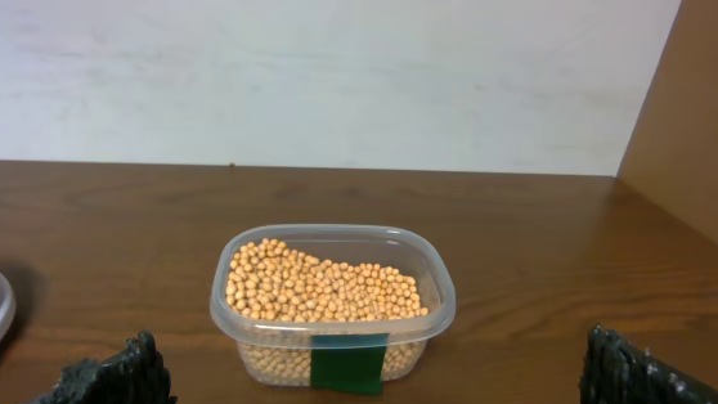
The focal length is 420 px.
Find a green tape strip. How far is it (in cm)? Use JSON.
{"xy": [346, 364], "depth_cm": 26.4}
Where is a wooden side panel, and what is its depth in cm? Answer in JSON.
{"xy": [717, 143], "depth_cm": 53.2}
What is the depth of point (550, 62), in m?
0.593
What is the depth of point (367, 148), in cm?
61.1
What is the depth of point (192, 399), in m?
0.271
